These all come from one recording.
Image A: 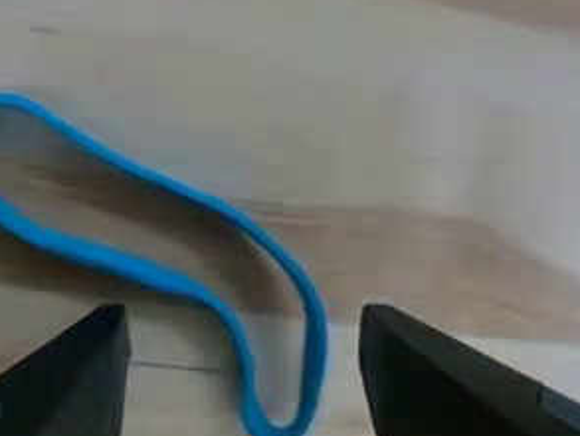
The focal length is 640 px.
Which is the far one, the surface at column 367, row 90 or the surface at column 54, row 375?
The surface at column 367, row 90
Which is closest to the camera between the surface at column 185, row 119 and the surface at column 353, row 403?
The surface at column 185, row 119
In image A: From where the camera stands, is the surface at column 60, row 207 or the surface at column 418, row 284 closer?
The surface at column 60, row 207
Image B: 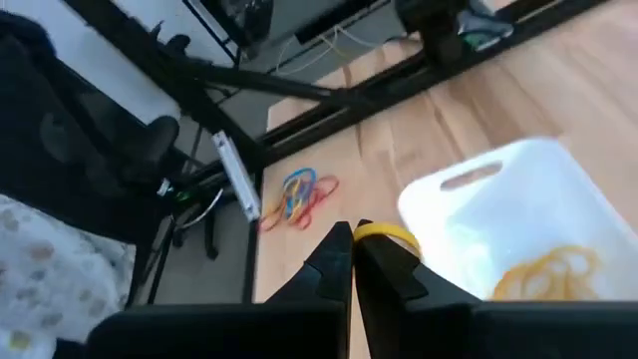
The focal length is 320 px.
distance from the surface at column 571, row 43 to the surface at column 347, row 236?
480 mm
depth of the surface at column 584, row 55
392 mm
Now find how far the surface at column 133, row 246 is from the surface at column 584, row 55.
2322 mm
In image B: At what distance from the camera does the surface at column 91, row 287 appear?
1759 mm
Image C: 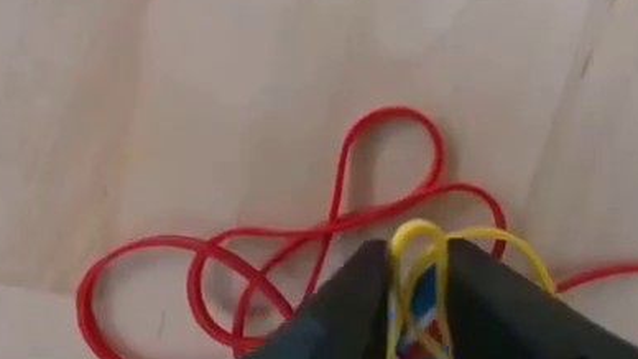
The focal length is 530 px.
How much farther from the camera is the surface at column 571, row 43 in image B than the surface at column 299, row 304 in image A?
292 mm
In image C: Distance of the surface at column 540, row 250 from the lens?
120 mm
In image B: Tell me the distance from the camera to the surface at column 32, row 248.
1576 mm
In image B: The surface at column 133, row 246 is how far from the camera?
2040 mm
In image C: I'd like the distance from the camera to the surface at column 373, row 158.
115 mm
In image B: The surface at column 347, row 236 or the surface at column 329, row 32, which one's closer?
The surface at column 347, row 236
